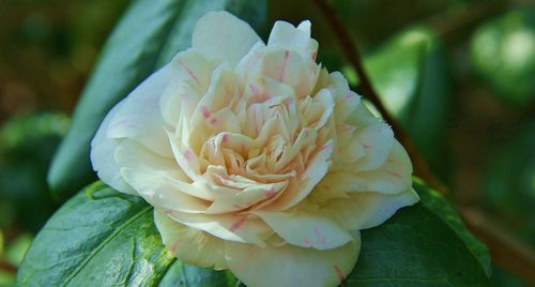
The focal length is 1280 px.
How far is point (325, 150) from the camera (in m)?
0.29
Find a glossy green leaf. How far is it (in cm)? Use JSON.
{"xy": [414, 89], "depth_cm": 49.6}
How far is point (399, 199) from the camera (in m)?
0.30
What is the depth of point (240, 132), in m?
0.30
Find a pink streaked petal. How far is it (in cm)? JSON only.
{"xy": [224, 36], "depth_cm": 31.9}
